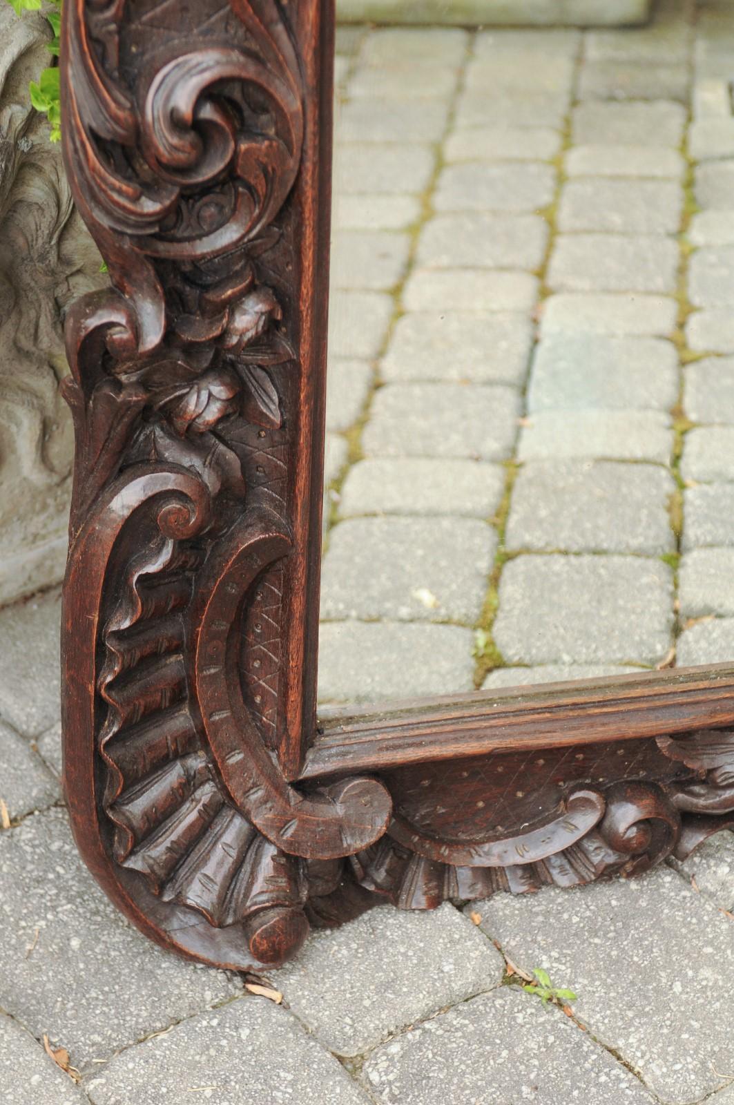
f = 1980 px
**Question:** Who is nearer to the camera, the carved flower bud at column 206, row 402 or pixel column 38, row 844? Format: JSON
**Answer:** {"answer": "carved flower bud at column 206, row 402"}

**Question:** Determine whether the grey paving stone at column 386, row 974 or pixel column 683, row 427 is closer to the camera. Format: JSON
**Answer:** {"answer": "grey paving stone at column 386, row 974"}

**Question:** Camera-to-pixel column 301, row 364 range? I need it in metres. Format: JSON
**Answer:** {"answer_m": 1.13}

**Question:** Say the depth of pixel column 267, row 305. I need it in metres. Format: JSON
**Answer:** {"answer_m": 1.10}

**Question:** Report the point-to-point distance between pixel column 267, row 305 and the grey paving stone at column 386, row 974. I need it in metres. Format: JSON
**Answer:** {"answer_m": 0.45}

